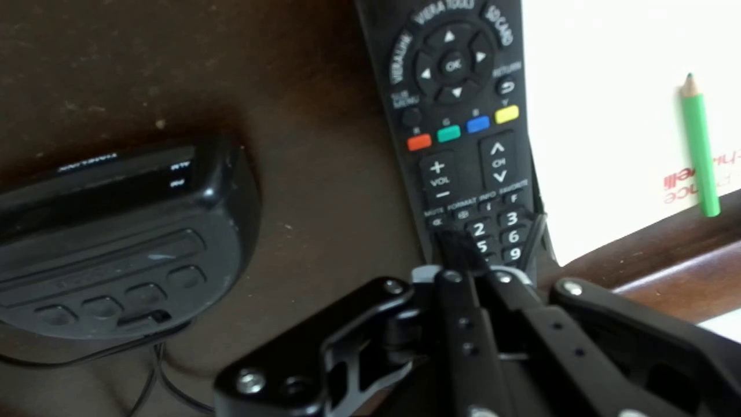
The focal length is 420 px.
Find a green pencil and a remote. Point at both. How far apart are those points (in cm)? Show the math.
Green pencil: pixel (693, 99), depth ~ 17.3 cm
Remote: pixel (443, 42), depth ~ 12.9 cm
Gap in the image plane ~ 10.9 cm
Depth gap = 17.3 - 12.9 = 4.4 cm
Total distance = sqrt(gap in the image plane**2 + depth gap**2) = sqrt(10.9**2 + 4.4**2) = 11.8 cm
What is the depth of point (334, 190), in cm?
18.5
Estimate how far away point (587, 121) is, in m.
0.176
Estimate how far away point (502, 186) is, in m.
0.166
